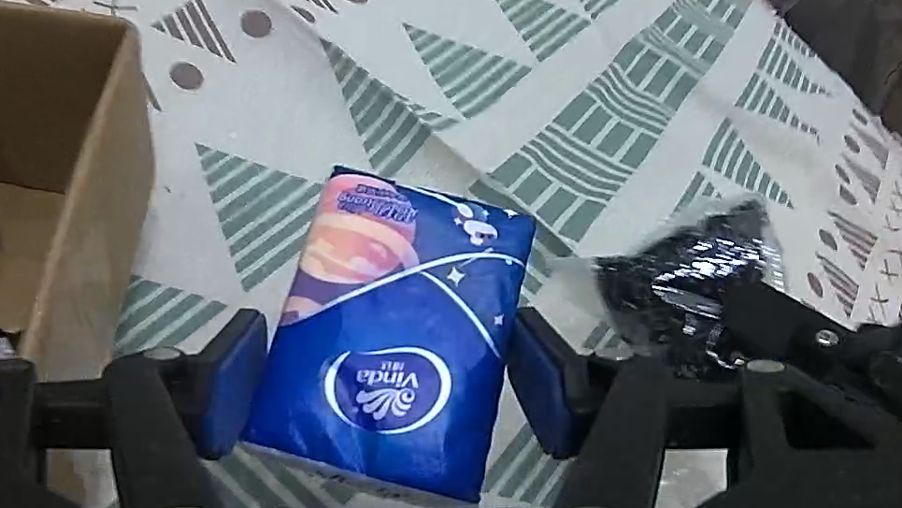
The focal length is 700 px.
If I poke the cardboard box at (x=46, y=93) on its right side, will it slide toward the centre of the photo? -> no
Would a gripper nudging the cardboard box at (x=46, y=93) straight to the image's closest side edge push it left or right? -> left
